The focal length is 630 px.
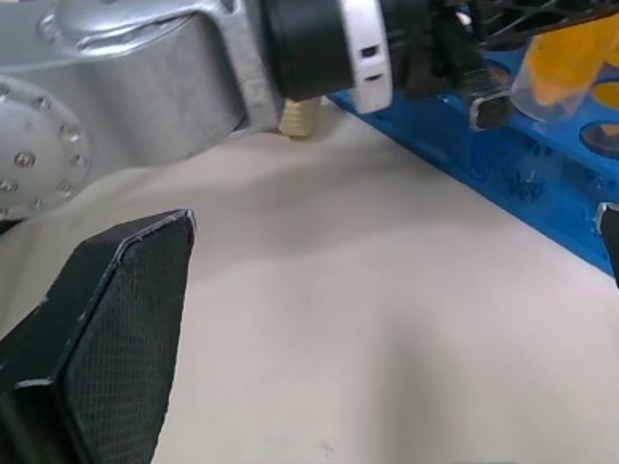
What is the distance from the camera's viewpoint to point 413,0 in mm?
184

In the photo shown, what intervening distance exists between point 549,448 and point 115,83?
0.527 feet

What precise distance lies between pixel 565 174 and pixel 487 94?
79mm

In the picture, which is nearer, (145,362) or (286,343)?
(145,362)

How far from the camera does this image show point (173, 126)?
18.9 centimetres

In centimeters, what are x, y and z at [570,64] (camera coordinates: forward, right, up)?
(22.8, 9.6, 6.2)

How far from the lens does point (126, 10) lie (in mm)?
176

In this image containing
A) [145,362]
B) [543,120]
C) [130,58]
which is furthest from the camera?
[543,120]

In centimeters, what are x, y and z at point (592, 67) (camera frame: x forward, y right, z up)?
(23.0, 10.6, 6.2)

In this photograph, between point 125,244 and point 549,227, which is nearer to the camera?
point 125,244

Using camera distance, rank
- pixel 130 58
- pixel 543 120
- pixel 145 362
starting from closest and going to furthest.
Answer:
pixel 145 362 < pixel 130 58 < pixel 543 120

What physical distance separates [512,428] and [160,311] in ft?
0.446

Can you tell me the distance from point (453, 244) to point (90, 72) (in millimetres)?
146

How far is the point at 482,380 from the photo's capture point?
0.654ft

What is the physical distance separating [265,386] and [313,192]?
0.101m

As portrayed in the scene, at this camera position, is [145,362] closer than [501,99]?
Yes

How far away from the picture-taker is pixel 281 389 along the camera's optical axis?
7.99 inches

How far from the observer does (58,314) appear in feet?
0.228

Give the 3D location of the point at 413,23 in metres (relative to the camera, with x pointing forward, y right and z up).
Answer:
(0.188, 0.031, 0.063)

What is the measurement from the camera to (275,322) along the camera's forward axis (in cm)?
22.2

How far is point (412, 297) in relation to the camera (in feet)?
0.747

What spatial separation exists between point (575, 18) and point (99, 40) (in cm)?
14.5

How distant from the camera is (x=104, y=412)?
0.228 feet
